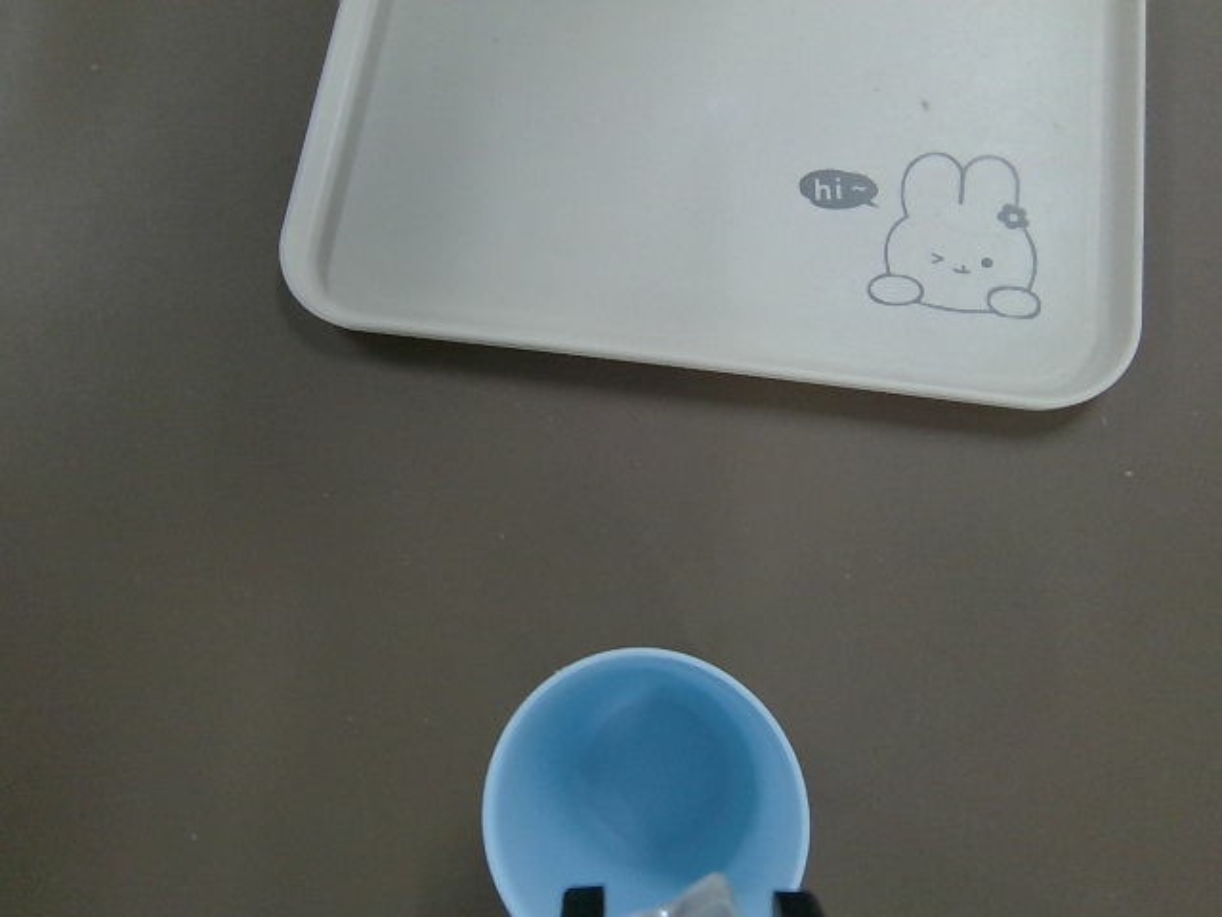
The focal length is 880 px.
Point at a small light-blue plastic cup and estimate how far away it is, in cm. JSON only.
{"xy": [642, 774], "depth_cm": 28.1}
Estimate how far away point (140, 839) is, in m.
0.295
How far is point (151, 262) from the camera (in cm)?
34.5
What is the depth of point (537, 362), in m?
0.324
